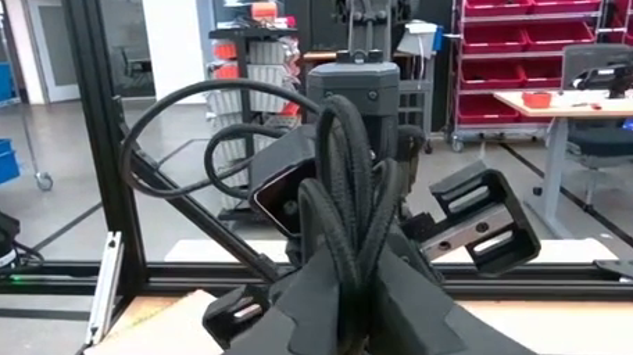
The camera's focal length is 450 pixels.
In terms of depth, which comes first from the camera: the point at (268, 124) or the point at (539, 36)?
The point at (268, 124).
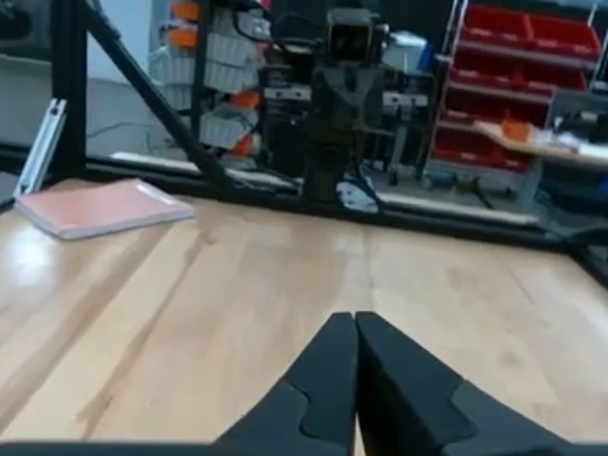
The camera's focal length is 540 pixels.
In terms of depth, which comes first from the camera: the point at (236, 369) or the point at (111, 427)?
The point at (111, 427).
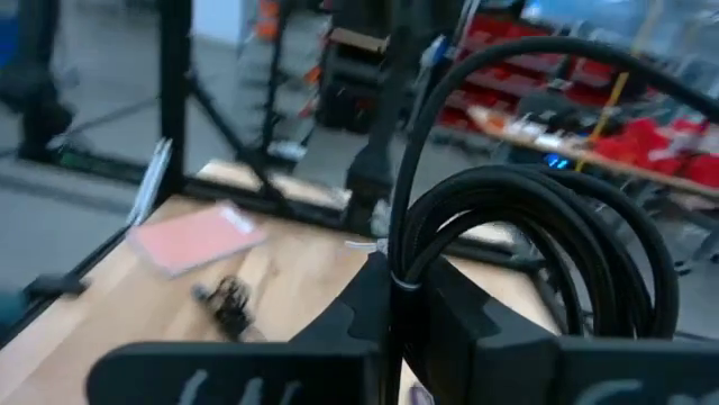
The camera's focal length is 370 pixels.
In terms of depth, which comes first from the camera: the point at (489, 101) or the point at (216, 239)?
The point at (216, 239).
